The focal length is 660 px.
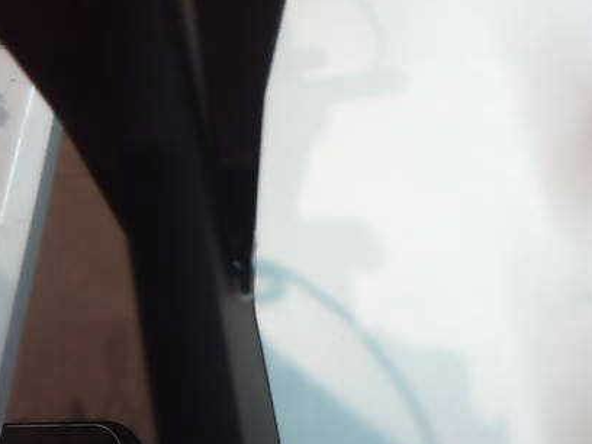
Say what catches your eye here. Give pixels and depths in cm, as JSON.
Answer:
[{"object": "phone", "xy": [203, 170], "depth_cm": 9.4}]

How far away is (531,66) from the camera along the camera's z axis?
433mm

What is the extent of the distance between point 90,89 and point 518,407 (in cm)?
27.5

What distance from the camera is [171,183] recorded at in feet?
0.29

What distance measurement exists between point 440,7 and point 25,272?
1.048 ft

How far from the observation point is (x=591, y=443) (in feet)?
1.00

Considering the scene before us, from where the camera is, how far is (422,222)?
368 mm

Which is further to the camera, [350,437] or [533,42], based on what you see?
[533,42]

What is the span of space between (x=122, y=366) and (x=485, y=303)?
0.84 metres

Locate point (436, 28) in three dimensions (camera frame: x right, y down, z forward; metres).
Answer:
(0.095, -0.132, 0.450)

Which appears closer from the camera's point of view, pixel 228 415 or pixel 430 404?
pixel 228 415

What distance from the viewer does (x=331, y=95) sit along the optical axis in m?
0.42

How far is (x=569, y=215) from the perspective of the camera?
14.66 inches

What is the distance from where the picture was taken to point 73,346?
109.1cm

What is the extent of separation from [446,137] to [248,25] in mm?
314

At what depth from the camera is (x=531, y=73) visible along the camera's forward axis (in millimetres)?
430

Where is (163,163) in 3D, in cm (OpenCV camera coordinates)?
(-1.8, -0.8, 9.0)

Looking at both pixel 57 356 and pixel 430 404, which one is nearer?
pixel 430 404
